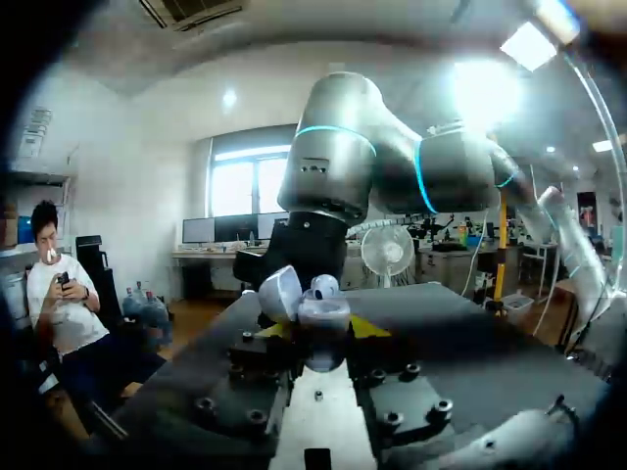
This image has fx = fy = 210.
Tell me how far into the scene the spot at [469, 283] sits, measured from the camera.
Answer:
roughly 4.4ft
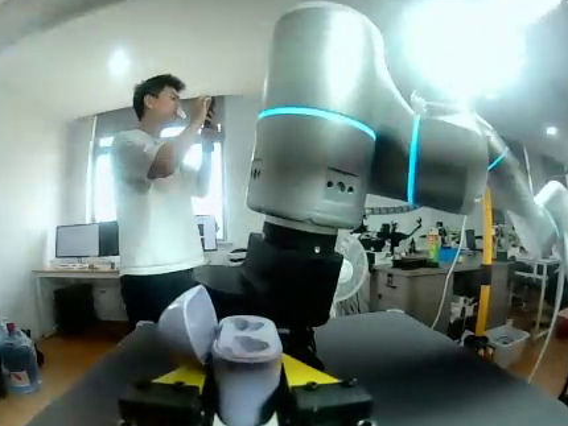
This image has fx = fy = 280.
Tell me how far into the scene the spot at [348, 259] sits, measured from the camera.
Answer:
roughly 4.0ft
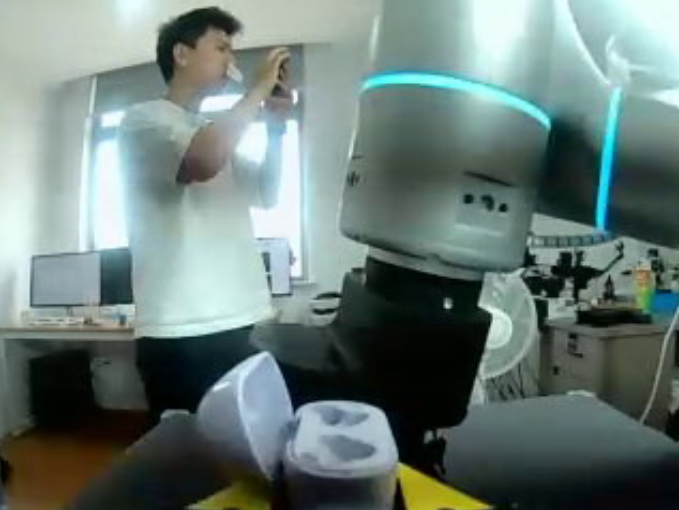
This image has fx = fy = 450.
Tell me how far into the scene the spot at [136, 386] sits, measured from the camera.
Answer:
roughly 9.1ft
